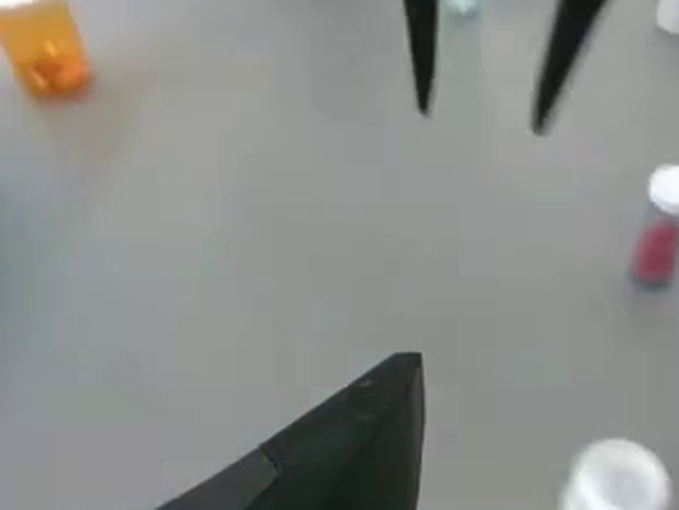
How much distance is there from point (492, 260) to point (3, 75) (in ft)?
1.045

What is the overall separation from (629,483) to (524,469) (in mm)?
70

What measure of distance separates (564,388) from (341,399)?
9.96 inches

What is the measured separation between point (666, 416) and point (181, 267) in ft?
0.779

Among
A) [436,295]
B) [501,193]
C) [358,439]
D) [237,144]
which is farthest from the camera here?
[237,144]

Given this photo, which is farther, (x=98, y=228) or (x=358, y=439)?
(x=98, y=228)

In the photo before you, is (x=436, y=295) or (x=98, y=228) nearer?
(x=436, y=295)

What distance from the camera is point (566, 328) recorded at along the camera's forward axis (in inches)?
13.42

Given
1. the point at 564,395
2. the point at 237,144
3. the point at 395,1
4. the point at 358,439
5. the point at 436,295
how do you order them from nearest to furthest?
the point at 358,439
the point at 564,395
the point at 436,295
the point at 237,144
the point at 395,1

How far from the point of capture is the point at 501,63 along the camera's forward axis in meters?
0.478

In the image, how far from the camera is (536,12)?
51.4cm

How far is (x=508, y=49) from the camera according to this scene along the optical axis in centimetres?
48.9

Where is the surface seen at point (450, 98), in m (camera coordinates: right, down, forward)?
(0.069, -0.096, 0.458)

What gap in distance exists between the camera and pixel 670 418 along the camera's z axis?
0.305m

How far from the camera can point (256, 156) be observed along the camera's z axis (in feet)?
1.427

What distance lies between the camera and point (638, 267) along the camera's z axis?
0.350 meters

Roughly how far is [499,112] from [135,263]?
0.220 metres

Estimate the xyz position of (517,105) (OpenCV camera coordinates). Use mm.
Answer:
(110, -92, 451)

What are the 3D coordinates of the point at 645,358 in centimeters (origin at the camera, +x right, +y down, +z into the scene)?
(14.0, 4.8, 32.6)

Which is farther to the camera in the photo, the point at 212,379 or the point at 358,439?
the point at 212,379

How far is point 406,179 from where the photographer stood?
414mm

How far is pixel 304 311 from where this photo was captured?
361mm

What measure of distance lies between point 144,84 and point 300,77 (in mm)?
91
